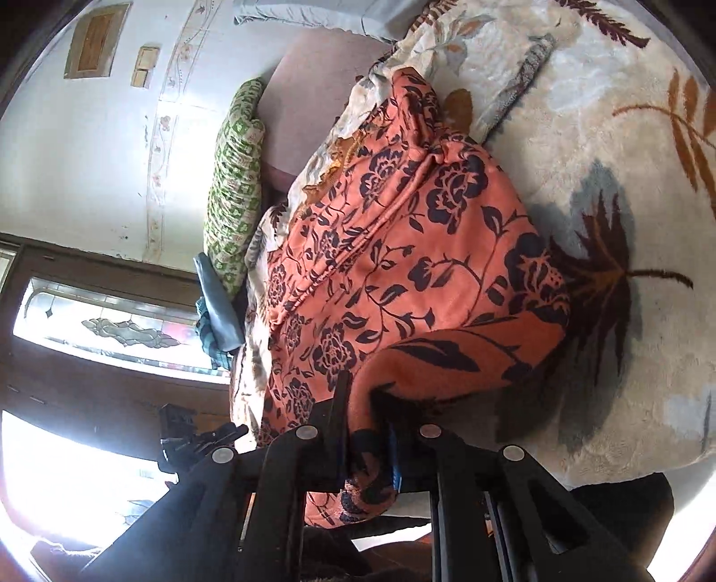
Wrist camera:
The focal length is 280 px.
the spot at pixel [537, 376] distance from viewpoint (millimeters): 130
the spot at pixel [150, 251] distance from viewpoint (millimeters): 1152
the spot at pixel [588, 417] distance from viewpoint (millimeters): 99
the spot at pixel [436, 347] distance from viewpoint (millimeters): 107
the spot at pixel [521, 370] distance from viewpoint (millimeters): 106
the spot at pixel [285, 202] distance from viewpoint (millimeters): 676
